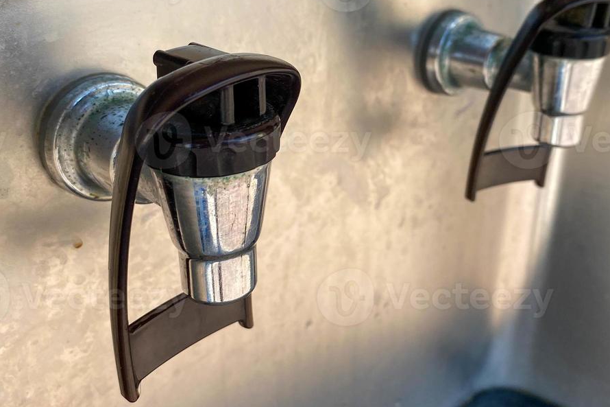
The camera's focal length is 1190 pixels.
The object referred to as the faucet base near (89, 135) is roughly 3.4cm long.
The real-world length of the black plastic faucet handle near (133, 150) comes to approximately 8.9cm.
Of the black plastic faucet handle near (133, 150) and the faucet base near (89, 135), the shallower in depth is the black plastic faucet handle.
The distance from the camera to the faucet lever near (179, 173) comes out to 28.9cm.
